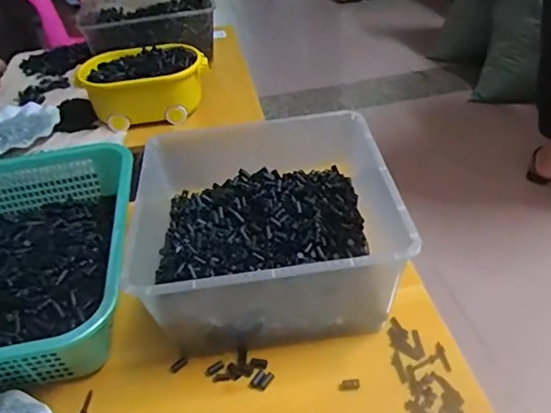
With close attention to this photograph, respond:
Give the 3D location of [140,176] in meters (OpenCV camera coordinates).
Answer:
(-0.167, -0.037, 0.661)

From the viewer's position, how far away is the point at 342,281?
0.61 meters

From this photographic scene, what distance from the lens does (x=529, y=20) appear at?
1772 mm

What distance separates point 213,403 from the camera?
558mm

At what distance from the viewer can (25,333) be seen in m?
0.59

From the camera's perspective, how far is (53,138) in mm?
996

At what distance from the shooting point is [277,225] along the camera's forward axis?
2.315 ft

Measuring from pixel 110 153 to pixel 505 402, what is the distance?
2.963 ft

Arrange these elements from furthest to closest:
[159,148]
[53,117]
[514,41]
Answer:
[514,41] > [53,117] > [159,148]

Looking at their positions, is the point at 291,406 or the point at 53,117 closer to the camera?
the point at 291,406

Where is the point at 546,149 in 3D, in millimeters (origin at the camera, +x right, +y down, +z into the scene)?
(815, -170, 1592)

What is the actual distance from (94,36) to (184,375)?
796mm

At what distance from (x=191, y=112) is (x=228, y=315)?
0.57 m

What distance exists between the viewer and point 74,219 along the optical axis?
78.8 centimetres

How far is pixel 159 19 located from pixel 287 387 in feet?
3.15

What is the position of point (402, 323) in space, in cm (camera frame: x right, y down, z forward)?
(14.9, 13.6, 62.4)

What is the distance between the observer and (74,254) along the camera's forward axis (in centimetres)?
68.2

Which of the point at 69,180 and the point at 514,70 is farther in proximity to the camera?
the point at 514,70

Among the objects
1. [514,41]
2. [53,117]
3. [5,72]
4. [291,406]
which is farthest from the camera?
[514,41]

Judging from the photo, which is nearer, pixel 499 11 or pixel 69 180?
pixel 69 180

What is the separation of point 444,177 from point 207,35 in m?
0.87

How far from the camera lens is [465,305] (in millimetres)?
1243

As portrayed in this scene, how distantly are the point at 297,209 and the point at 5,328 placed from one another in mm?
375
